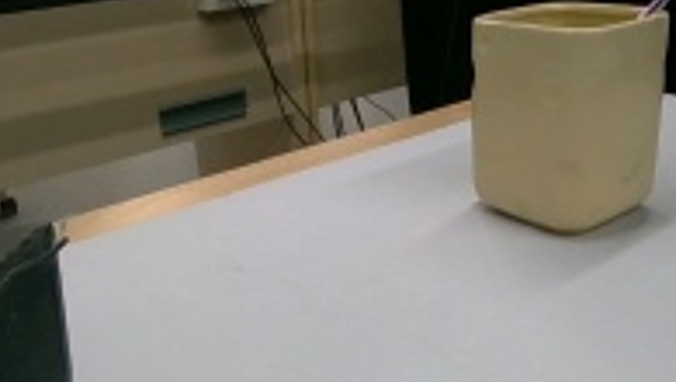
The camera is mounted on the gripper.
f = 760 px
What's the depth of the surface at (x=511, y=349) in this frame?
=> 31 centimetres
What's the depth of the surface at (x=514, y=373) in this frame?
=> 29 centimetres
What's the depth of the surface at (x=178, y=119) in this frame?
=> 162 centimetres
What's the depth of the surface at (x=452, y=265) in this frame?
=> 38 centimetres
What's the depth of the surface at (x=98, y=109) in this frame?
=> 151 centimetres
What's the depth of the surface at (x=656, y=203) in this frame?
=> 44 centimetres
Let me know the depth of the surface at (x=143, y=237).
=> 44 centimetres
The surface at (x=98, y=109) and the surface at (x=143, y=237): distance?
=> 114 centimetres
